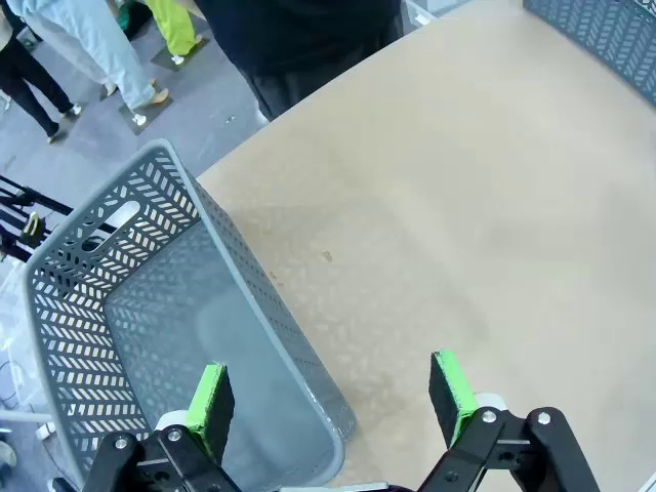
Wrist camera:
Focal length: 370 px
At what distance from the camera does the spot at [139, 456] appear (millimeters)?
About 83 mm
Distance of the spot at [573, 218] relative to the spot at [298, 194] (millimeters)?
About 292 mm
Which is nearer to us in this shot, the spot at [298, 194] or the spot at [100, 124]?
The spot at [298, 194]
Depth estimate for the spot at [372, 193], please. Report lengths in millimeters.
About 376 mm
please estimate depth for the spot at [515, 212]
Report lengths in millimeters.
About 335 mm
